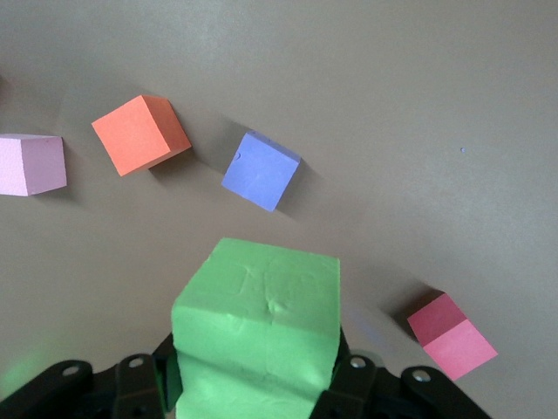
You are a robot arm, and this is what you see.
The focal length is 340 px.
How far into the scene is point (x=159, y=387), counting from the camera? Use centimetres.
10.0
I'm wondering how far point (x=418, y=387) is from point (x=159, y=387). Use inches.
3.0
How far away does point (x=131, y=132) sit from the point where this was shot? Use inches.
13.1
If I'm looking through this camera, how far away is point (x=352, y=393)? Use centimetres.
9.6
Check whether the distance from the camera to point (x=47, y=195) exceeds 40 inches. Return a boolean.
false
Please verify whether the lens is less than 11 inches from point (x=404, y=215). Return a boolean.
false
